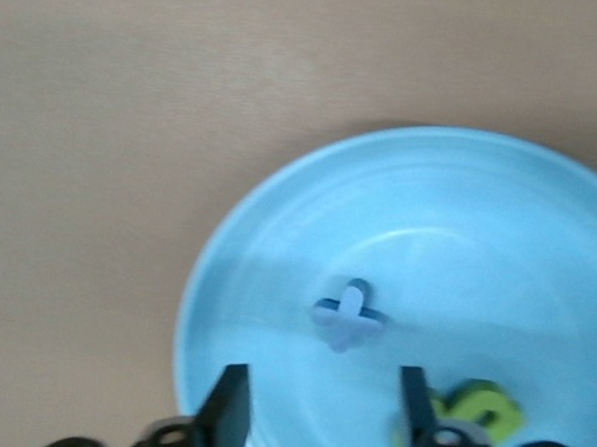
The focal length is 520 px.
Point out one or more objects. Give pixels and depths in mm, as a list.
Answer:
- blue plate (458, 238): 195 mm

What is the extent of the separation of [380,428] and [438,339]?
4.8 cm

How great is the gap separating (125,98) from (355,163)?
0.346 feet

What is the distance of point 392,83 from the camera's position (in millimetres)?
197

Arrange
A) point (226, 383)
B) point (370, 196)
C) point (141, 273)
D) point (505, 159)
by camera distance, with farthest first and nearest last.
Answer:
point (141, 273) > point (370, 196) > point (505, 159) > point (226, 383)

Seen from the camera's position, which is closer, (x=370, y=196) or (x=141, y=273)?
(x=370, y=196)

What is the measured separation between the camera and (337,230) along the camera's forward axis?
20.4 centimetres

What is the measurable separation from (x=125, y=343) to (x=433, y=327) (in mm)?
142

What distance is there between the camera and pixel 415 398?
0.136 metres

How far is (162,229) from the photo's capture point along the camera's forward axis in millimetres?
234

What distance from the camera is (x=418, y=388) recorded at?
14.1cm

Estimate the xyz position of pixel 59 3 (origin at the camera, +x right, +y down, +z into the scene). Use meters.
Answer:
(-0.099, -0.092, 0.226)

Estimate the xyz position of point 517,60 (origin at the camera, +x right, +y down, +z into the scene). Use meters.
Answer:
(0.081, -0.060, 0.183)

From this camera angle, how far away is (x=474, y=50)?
0.187m

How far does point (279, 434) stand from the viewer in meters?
0.228

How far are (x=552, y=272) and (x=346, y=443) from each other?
0.114 meters

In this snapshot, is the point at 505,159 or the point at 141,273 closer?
the point at 505,159

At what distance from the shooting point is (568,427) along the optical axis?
0.646ft
